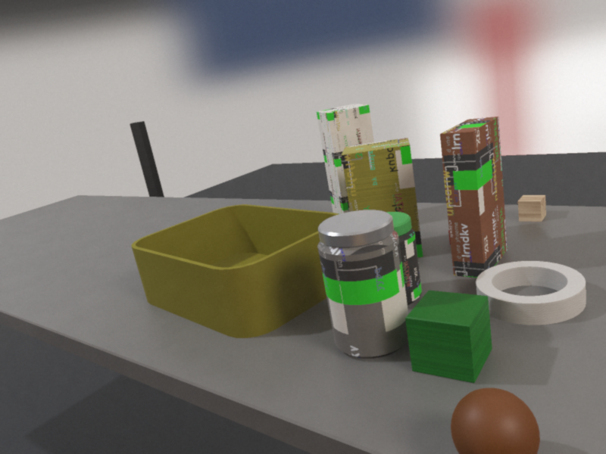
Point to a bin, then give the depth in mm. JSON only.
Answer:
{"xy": [241, 288], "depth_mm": 581}

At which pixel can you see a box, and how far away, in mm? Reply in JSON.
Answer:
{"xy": [474, 194], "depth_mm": 608}

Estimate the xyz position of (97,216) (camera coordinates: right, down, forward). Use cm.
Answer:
(-56.5, -2.8, 141.6)

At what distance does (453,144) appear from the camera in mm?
602

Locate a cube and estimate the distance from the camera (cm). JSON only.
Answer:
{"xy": [450, 335], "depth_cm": 44.3}

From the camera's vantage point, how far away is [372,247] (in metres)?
0.48

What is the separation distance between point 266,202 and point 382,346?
763mm

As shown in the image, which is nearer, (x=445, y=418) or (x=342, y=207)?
(x=445, y=418)

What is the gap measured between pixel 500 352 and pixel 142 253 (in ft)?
1.55

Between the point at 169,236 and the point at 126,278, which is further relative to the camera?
the point at 126,278

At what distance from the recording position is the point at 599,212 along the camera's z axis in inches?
30.81

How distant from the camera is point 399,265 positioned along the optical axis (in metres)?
0.50

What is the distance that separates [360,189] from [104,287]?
0.46 metres

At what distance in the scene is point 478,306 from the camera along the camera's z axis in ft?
1.50

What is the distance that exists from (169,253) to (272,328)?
0.27 meters

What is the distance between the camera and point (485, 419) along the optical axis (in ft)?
1.08

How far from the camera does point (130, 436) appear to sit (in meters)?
1.82

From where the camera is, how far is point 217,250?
0.86 m

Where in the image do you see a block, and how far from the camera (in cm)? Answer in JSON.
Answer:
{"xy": [532, 208], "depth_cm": 78.9}

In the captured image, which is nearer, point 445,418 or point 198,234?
point 445,418

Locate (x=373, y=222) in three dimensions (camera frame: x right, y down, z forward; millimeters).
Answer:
(68, -5, 491)
